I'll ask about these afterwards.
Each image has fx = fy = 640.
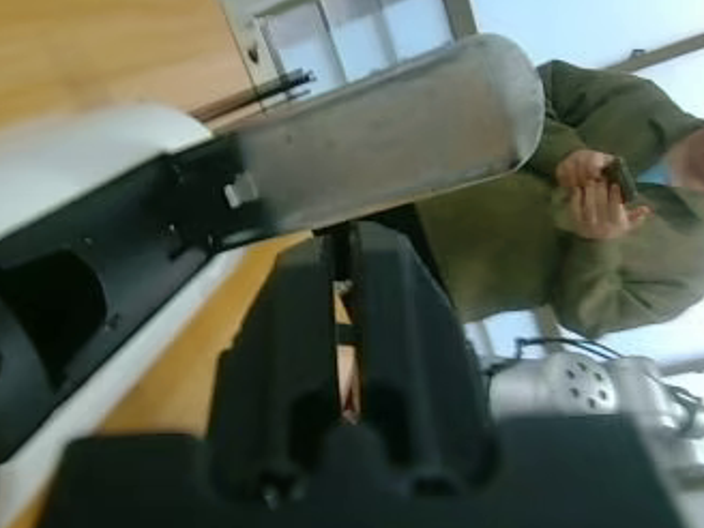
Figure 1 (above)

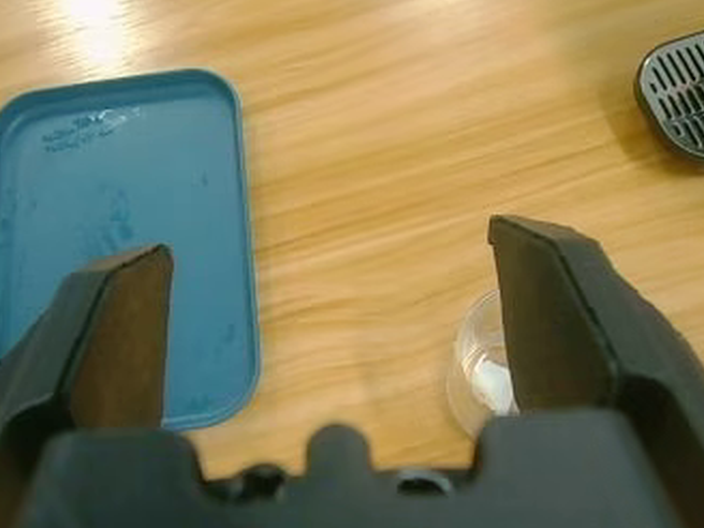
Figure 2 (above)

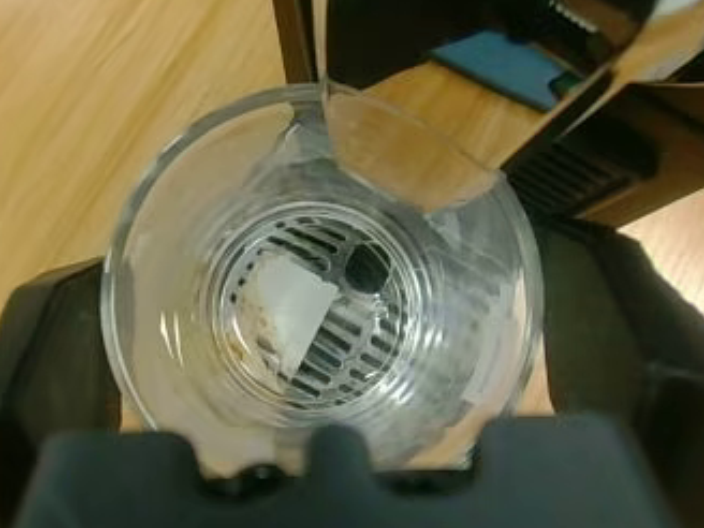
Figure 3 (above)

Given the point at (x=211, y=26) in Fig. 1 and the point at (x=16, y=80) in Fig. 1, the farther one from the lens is the point at (x=211, y=26) in Fig. 1.
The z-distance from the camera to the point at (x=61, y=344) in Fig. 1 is 18.6 centimeters.
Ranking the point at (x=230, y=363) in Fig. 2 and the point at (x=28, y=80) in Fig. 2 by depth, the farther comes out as the point at (x=28, y=80) in Fig. 2.
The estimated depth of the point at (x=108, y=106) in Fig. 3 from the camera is 22.2 centimeters.
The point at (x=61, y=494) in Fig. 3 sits 5.2 centimeters from the camera.
